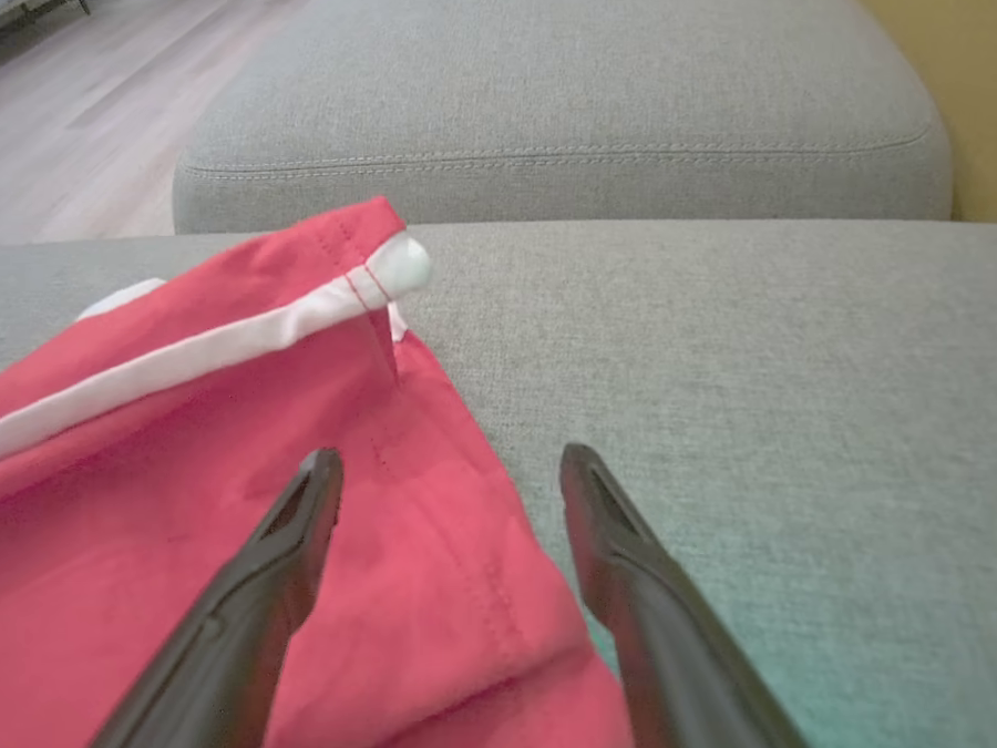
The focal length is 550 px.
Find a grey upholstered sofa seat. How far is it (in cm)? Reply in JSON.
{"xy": [479, 96], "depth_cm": 36.0}
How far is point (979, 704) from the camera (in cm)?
9.7
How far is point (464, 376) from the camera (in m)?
0.164
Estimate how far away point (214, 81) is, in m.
1.487
